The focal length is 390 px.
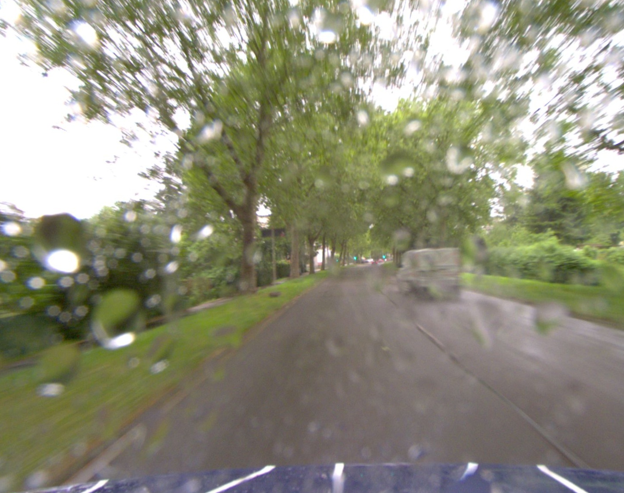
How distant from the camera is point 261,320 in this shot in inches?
418

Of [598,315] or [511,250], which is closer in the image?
[598,315]

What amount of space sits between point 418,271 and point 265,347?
276 inches

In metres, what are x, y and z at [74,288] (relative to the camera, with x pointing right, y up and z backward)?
(-9.01, -1.63, -15.78)

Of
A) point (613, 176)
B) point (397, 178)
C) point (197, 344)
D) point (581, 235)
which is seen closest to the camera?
point (197, 344)

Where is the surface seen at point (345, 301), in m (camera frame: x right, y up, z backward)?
(1.39, -2.22, -15.54)

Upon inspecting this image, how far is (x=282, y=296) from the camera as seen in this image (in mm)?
17052

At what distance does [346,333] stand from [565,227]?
6019 centimetres

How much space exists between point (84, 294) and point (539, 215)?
197ft

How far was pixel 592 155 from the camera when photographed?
56.4 ft

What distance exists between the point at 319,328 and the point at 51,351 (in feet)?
33.1

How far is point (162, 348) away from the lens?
282 inches

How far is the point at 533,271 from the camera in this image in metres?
27.6

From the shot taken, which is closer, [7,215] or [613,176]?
[7,215]

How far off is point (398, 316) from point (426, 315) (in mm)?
762

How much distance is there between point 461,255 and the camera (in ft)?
40.9

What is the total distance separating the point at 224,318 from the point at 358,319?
11.8 feet

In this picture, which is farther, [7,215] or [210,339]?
[7,215]

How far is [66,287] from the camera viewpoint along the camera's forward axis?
15.8 m

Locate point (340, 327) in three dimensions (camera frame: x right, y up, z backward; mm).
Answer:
(749, -2023, -9644)

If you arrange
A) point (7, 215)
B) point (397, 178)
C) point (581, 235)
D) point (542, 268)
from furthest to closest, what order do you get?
point (581, 235) → point (397, 178) → point (542, 268) → point (7, 215)

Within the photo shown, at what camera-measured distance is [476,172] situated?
1403 inches

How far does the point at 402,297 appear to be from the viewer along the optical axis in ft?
49.0
